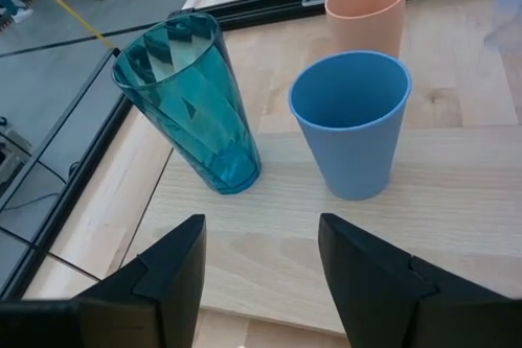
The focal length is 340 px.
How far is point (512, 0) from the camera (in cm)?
44.2
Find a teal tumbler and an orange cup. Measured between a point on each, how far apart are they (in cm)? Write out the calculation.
Teal tumbler: pixel (186, 97), depth ≈ 24.3 cm
Orange cup: pixel (366, 2), depth ≈ 36.4 cm
Difference in the image plane ≈ 22.1 cm
Depth difference = 36.4 - 24.3 = 12.1 cm
Straight-line distance = sqrt(difference in the image plane^2 + depth difference^2) = sqrt(22.1^2 + 12.1^2) = 25.2 cm
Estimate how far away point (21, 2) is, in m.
4.283
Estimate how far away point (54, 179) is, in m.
1.947
